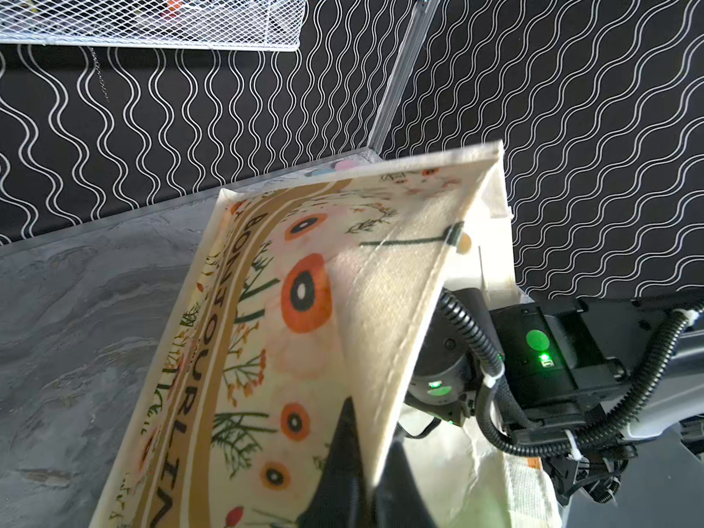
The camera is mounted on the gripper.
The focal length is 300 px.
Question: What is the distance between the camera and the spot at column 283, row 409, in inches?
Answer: 4.5

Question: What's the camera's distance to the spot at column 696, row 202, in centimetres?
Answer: 45.6

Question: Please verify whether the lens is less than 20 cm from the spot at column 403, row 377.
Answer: Yes

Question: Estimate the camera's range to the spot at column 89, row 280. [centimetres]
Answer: 45.5

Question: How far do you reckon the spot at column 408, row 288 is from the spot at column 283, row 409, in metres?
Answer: 0.064

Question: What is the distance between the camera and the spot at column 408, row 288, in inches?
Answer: 3.8

